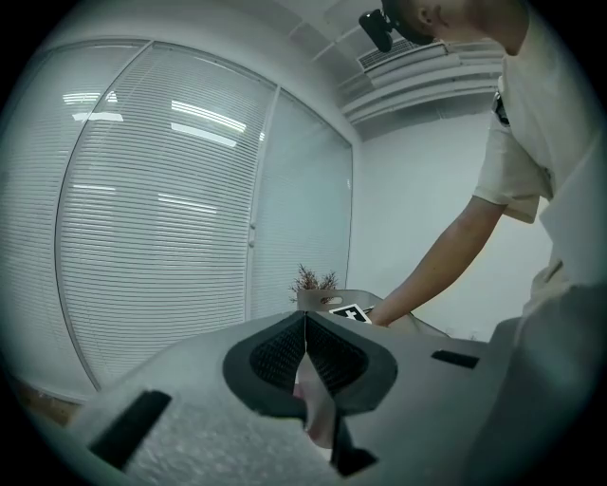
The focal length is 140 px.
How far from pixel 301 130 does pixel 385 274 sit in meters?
1.569

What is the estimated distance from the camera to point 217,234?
2.266ft

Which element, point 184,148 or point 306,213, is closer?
point 184,148

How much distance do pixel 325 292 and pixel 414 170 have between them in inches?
64.83

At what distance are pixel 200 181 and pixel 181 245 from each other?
33.5 centimetres

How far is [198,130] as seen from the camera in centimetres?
55.3

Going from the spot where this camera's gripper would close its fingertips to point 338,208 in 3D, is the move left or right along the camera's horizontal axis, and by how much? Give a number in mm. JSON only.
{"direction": "right", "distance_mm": 316}

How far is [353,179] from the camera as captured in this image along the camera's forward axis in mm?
1511

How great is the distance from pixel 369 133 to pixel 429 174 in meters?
1.024

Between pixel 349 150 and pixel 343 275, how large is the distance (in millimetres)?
1450

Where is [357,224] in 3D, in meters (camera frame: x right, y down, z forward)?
(0.595, -0.203, 1.559)

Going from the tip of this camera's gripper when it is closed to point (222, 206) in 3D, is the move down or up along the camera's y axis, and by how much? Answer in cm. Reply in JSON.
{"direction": "up", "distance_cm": 24.7}

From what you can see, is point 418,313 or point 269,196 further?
point 418,313

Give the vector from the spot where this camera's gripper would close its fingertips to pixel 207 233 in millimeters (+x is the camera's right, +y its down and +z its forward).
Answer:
(-509, -102, 546)

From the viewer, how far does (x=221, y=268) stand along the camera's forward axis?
70.8 cm

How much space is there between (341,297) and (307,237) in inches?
26.23

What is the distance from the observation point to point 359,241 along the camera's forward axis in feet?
5.232

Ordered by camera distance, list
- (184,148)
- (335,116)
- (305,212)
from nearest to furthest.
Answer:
(184,148)
(305,212)
(335,116)

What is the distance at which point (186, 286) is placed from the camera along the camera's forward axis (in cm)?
58.9

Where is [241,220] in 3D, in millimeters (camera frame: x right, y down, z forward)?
(-358, -123, 769)

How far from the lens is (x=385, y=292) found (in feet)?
4.345

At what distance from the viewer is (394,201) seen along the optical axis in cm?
137.3

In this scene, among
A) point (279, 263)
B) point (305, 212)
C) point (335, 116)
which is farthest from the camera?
point (335, 116)

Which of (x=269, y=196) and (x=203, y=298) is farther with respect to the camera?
(x=269, y=196)

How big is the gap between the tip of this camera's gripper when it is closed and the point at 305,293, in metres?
0.364

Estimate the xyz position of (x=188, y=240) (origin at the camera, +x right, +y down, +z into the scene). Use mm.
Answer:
(-575, -9, 596)

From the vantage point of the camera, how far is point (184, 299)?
22.75 inches
